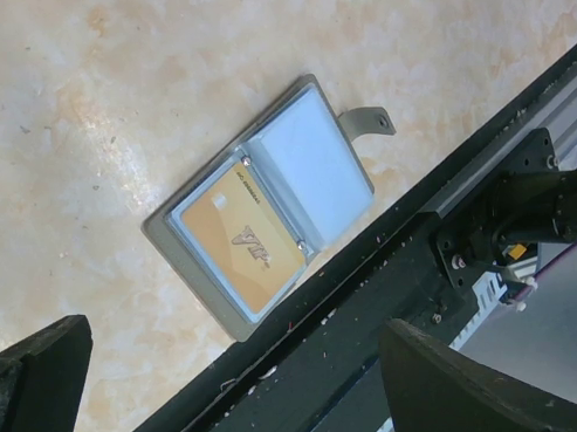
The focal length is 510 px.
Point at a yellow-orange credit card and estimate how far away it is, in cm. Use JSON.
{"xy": [234, 225], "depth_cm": 31.7}
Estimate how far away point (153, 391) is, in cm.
31.2
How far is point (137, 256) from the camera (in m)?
0.297
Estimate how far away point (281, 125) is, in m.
0.324
